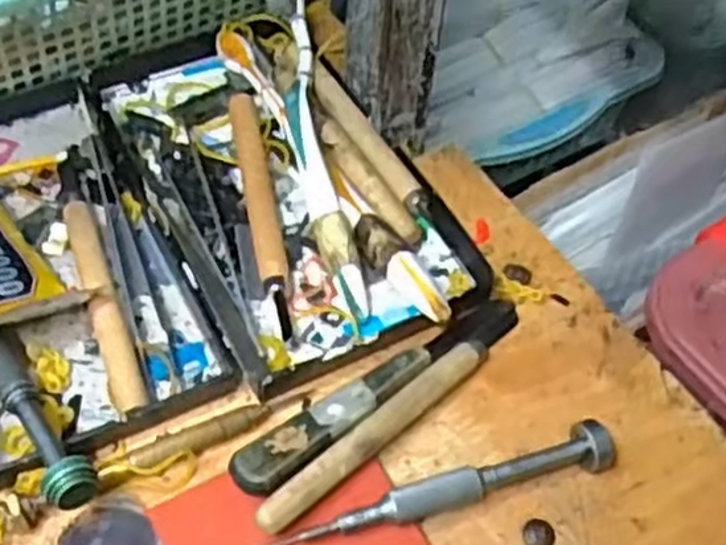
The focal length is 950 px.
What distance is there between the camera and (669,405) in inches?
13.98

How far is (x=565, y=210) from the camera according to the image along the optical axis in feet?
1.704

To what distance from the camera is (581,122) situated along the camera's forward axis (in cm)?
57.8

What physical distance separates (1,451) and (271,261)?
0.120 meters

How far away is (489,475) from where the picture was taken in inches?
12.63

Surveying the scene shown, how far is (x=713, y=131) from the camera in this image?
0.461 meters

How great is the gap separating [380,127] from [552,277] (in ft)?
0.326

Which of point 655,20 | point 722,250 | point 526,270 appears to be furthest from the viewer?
point 655,20

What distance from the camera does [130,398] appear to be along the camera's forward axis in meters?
0.331

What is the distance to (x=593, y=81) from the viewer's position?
59.7cm

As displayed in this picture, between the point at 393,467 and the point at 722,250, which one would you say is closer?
the point at 393,467

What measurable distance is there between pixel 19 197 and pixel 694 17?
17.51 inches

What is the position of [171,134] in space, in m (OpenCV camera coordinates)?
(-0.084, -0.060, 0.414)

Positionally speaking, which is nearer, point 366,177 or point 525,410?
point 525,410

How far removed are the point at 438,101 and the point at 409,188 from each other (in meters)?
0.205

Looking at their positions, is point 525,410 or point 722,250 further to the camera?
point 722,250

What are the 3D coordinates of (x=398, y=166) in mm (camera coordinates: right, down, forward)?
(15, -44, 393)

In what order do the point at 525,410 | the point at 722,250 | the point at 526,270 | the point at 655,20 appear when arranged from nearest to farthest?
the point at 525,410 → the point at 526,270 → the point at 722,250 → the point at 655,20

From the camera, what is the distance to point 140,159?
1.319 ft

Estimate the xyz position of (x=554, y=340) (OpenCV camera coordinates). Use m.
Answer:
(0.074, 0.026, 0.369)

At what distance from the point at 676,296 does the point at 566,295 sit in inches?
2.79

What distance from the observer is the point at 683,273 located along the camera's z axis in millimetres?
429

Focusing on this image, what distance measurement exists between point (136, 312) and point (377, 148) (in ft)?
0.395
